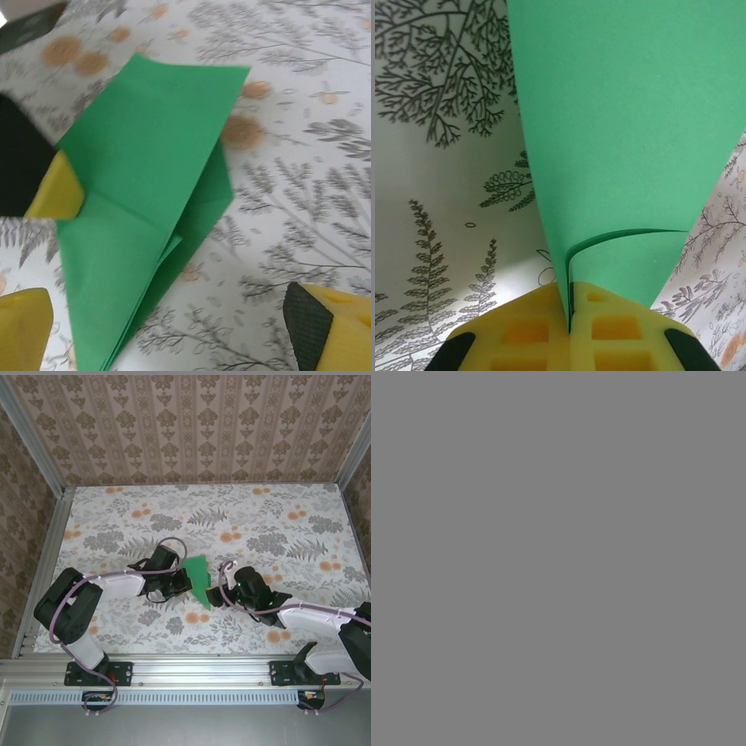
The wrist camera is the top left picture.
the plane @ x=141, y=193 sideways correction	1.5 cm to the left
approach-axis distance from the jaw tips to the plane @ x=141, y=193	8.6 cm
